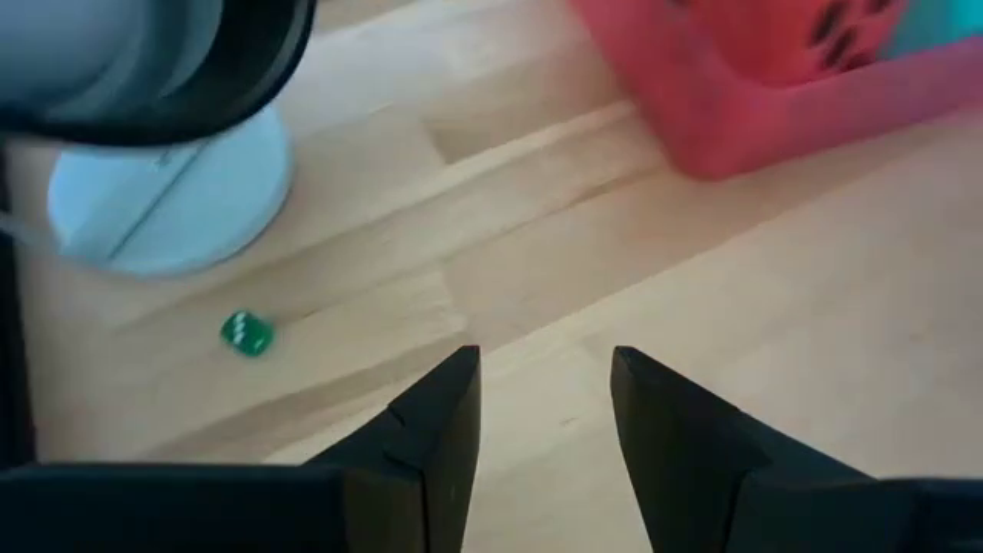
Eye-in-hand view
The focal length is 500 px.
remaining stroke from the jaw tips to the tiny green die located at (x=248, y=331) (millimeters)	89
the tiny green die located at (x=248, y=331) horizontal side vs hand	left
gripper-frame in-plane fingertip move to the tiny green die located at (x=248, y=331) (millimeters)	left: 113 and down: 33
